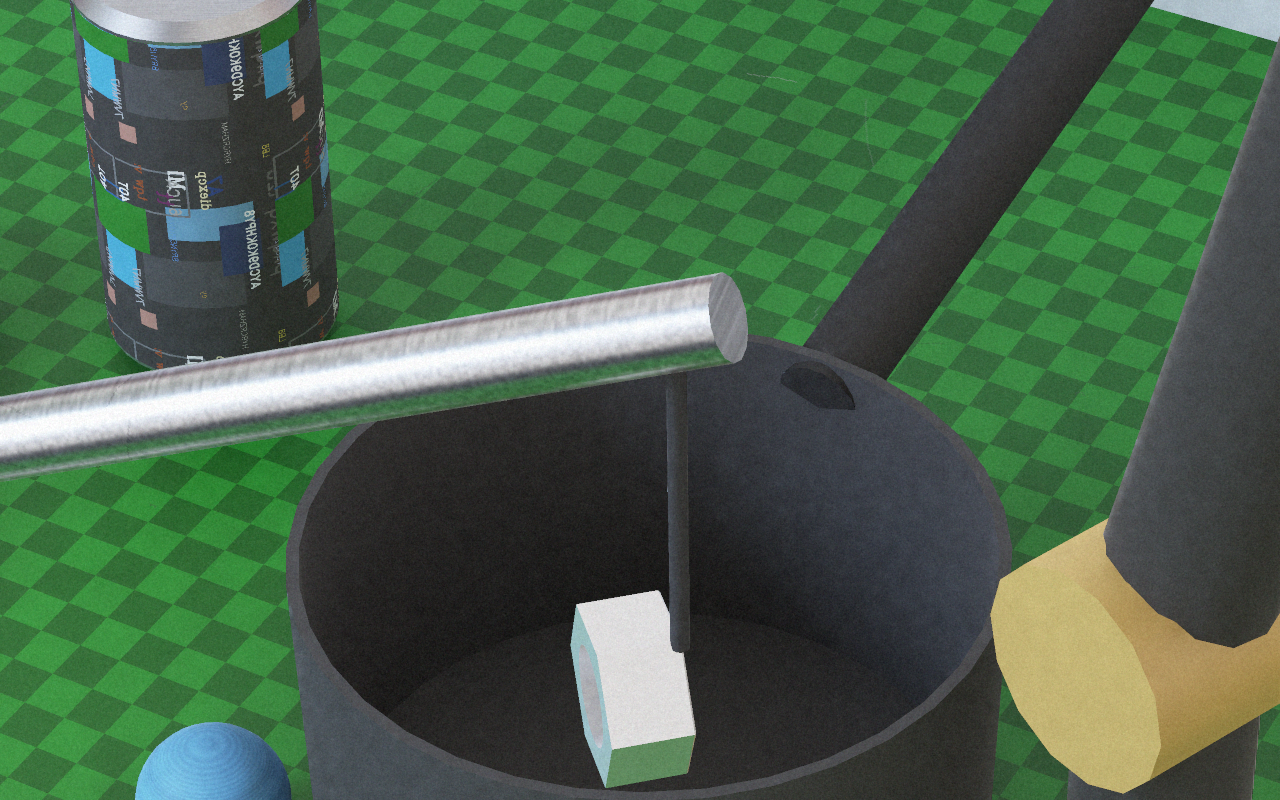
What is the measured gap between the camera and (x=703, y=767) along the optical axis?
1.075m

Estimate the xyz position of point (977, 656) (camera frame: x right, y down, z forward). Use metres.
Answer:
(0.077, 0.058, 0.971)

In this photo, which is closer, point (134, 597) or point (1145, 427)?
point (1145, 427)

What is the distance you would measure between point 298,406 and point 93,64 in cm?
51.5

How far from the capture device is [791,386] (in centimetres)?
106.5

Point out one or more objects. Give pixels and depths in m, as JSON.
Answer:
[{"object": "nut", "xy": [632, 689], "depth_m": 0.667}]

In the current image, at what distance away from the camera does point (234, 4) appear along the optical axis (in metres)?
1.135

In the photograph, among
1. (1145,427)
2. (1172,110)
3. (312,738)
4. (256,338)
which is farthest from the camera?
(1172,110)

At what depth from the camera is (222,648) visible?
3.671 ft

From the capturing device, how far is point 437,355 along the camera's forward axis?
2.095 ft

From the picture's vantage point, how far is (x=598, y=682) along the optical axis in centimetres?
66.8

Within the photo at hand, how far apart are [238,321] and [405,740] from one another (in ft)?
0.860

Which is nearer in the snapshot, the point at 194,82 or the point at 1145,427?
the point at 1145,427

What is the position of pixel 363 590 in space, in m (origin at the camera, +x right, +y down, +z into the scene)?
(-0.068, 0.047, 1.060)

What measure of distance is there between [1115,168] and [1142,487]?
41.8 centimetres

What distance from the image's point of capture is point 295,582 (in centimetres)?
99.5

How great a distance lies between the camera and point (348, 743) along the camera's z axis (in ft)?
3.196

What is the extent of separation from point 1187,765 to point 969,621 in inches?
5.36
